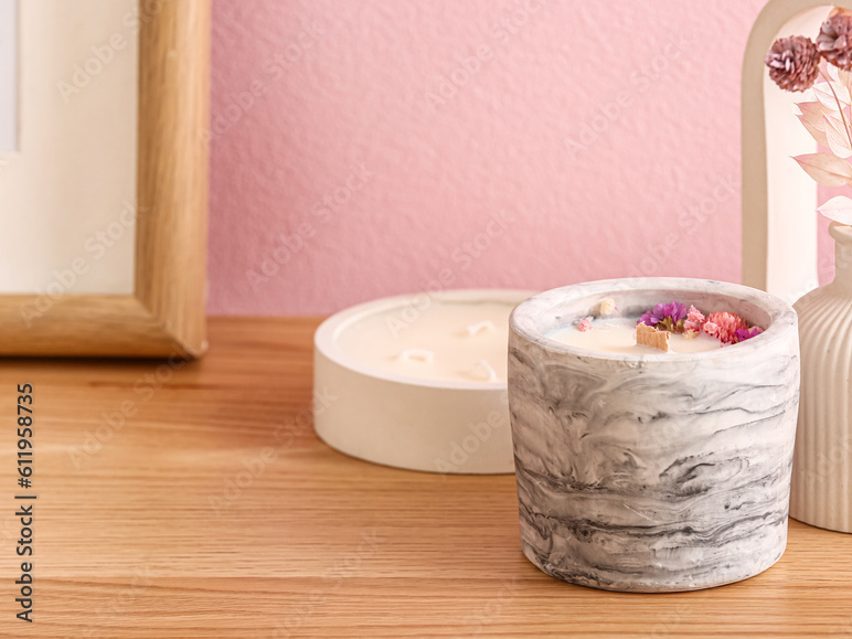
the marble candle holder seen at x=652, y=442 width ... 9.6 centimeters
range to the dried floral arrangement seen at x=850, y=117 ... 66.7 centimeters
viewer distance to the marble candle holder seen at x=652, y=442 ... 60.6 centimeters
